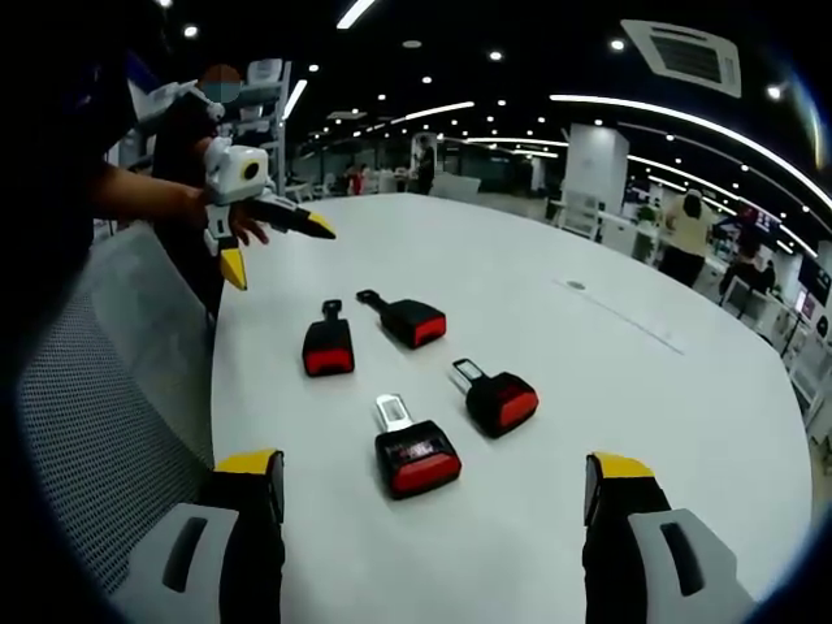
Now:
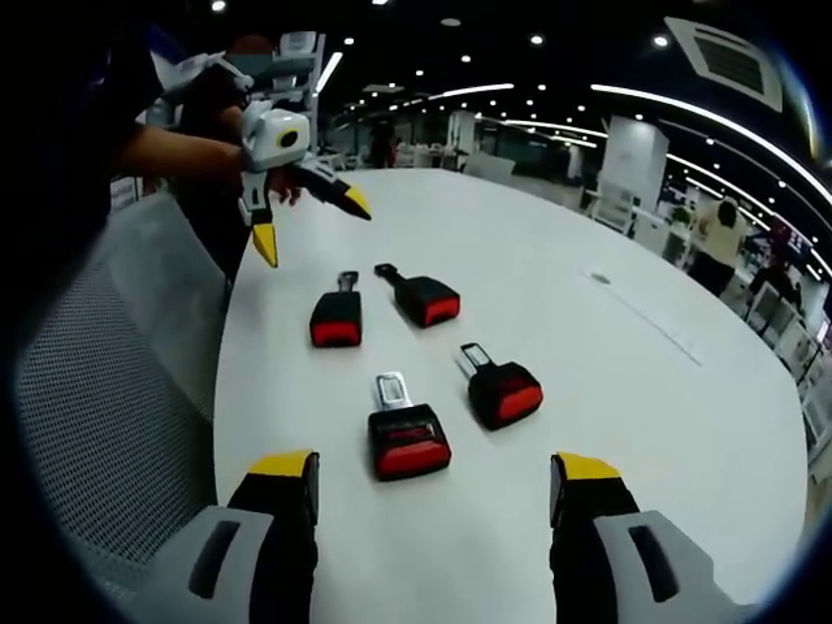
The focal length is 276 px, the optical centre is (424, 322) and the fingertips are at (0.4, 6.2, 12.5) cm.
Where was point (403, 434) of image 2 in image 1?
[412, 451]
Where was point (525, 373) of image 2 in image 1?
[519, 381]
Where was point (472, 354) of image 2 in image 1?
[465, 369]
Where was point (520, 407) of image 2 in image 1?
[519, 414]
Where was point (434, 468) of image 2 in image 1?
[447, 480]
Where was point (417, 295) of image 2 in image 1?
[404, 318]
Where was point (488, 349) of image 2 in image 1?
[479, 363]
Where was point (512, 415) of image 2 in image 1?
[512, 422]
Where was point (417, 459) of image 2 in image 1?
[430, 473]
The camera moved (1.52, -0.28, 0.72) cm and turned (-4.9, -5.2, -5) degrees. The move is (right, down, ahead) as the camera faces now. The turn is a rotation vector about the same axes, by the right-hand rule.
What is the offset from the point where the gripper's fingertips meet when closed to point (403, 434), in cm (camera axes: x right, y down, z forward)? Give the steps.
In image 1: (412, 451)
Lens distortion: small
Corrected for the turn = (412, 451) rotated by (4.9, 5.2, 5) degrees = (427, 423)
Parallax in x = 427 - 403 = 24 px
Pixels from centre = 427 - 424 = 3 px
Depth = (focal length * move right - pixels from centre * move ahead) / parallax = (276 * 1.52 - 3 * 0.72) / 24 = (419.52 - 2.16) / 24 = 417.36 / 24 = 17.4 cm
Right of the camera: about -1.4 cm
Down from the camera: about 7.5 cm
From the fingertips = (right, down, depth) - fingertips = (-1.4, 7.5, 17.4) - (0.4, 6.2, 12.5) = (-1.8, 1.3, 4.9) cm
Is that point where the fingertips would close? no
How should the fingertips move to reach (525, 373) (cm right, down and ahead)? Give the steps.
In image 1: (519, 381)
Lens distortion: too large to triangulate
Depth by eye: about 21.6 cm
Right of the camera: about 8.4 cm
Down from the camera: about 4.3 cm
From the fingertips = (right, down, depth) - fingertips = (8.4, 4.3, 21.6) - (0.4, 6.2, 12.5) = (8.0, -1.9, 9.1) cm
Is that point where the fingertips would close? no
